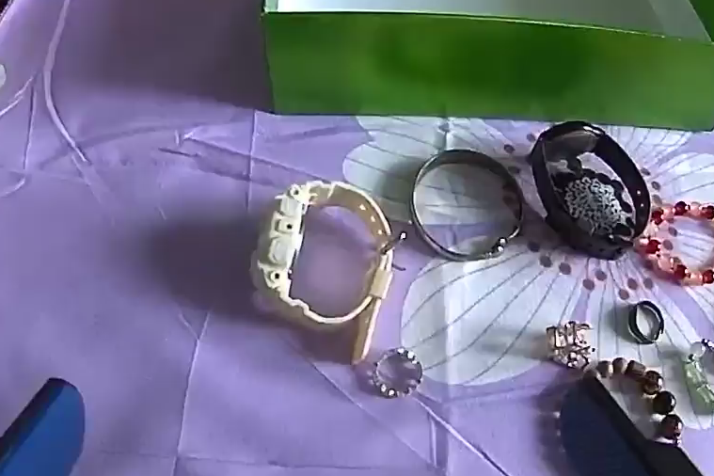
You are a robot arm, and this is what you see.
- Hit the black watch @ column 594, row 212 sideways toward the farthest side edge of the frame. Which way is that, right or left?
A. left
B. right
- A
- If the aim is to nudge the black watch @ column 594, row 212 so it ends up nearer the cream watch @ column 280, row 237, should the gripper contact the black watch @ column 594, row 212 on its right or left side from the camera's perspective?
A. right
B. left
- A
